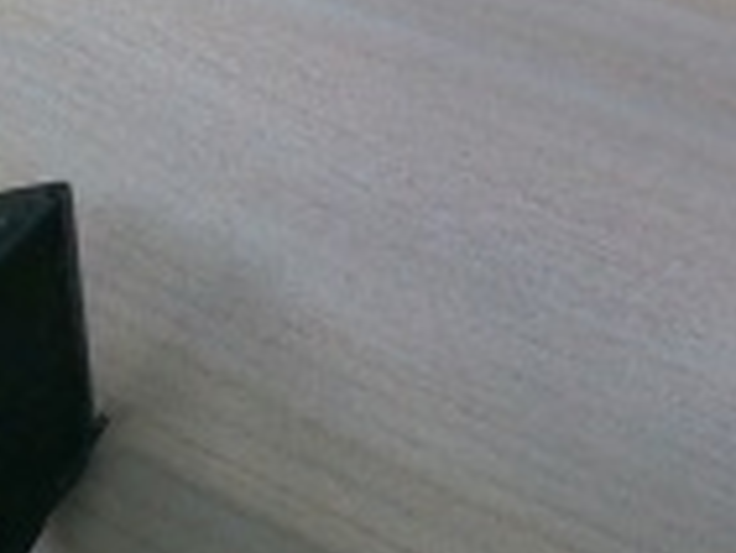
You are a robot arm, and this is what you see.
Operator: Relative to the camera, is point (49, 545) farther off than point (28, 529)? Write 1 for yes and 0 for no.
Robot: 1
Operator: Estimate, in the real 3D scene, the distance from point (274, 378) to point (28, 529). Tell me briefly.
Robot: The distance separating point (274, 378) and point (28, 529) is roughly 3.0 centimeters.
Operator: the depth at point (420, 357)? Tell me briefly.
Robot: The camera is separated from point (420, 357) by 10.6 centimeters.
